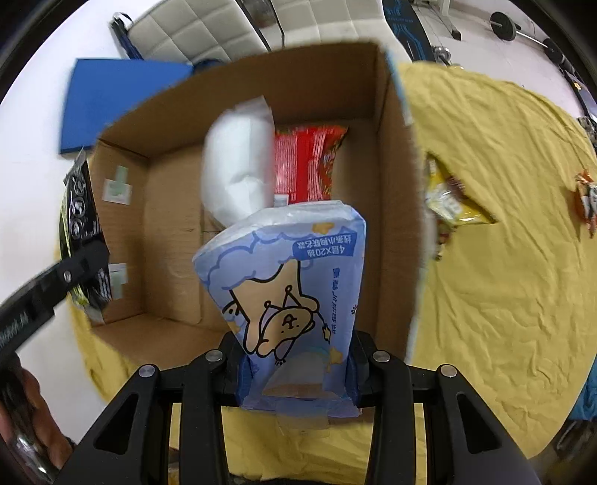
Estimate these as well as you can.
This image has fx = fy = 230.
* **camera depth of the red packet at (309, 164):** 189 mm
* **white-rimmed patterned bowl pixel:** not in this picture
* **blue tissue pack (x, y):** (294, 294)
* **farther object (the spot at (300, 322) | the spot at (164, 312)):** the spot at (164, 312)
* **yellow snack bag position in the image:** (451, 201)
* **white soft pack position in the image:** (238, 168)
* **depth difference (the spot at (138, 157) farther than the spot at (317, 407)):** 177 mm
